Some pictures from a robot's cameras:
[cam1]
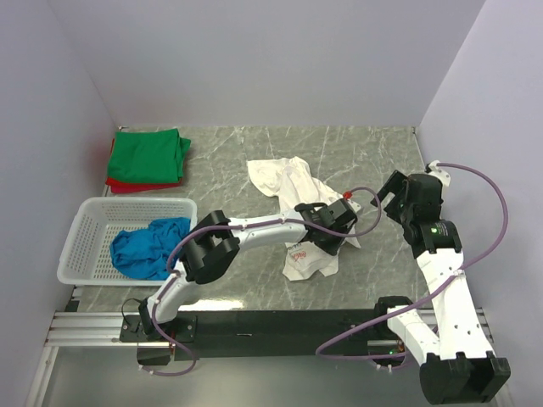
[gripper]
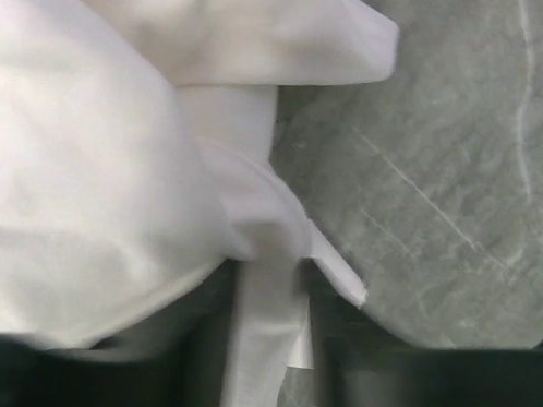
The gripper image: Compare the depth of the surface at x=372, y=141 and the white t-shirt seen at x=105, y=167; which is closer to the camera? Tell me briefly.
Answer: That's the white t-shirt seen at x=105, y=167.
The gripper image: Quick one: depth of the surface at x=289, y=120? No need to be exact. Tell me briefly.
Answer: Close to 17cm.
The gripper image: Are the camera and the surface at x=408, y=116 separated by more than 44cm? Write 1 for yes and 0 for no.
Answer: 0
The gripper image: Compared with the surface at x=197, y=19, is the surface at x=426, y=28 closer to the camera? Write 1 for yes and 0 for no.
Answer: 0
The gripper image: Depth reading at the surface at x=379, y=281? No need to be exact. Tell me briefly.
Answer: Depth: 20cm.
